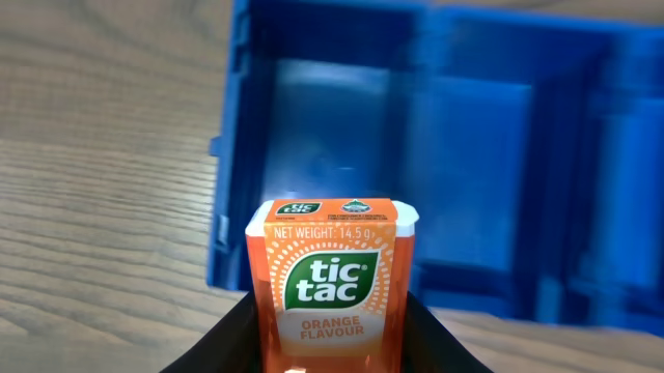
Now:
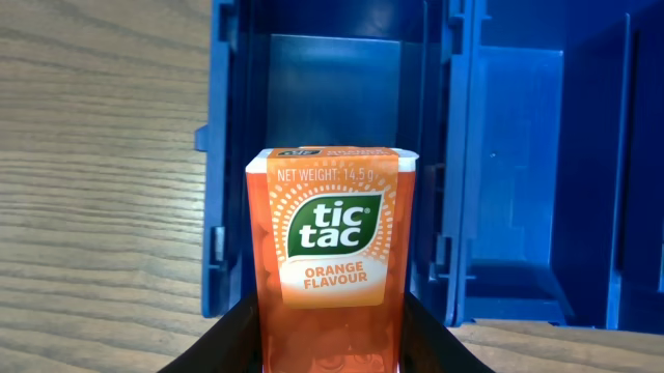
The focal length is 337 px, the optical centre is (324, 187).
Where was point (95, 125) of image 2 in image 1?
[126, 128]
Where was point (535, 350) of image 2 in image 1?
[489, 343]
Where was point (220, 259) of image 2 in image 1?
[223, 242]
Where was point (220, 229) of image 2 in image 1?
[225, 218]
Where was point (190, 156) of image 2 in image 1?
[204, 158]
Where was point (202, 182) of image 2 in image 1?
[212, 180]
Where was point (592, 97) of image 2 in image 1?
[544, 129]
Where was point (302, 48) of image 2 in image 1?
[304, 72]
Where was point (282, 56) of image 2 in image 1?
[286, 79]
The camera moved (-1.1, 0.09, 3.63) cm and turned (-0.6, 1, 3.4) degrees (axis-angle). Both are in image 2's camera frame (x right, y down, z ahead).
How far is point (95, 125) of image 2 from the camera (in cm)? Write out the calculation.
Match in image 1: (126, 128)
Lens distortion: small
Without the rotation = (126, 128) rotated by (0.6, -1, -3.4) degrees = (114, 136)
Disparity in x = 114 - 95 = 19 px
Pixels from centre = 114 - 324 = -210 px
Depth = (focal length * move right - pixels from centre * move ahead) / disparity = (337 * (-1.1) - (-210) * 3.63) / 19 = (-370.7 - (-762.3)) / 19 = 391.6 / 19 = 20.6 cm
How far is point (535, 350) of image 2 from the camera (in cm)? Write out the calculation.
Match in image 1: (489, 343)
Lens distortion: small
Without the rotation = (489, 343) rotated by (0.6, -1, -3.4) degrees = (490, 328)
Disparity in x = 490 - 535 = -45 px
Pixels from centre = 490 - 324 = 166 px
Depth = (focal length * move right - pixels from centre * move ahead) / disparity = (337 * (-1.1) - 166 * 3.63) / (-45) = (-370.7 - 602.58) / (-45) = -973.28 / (-45) = 21.6 cm
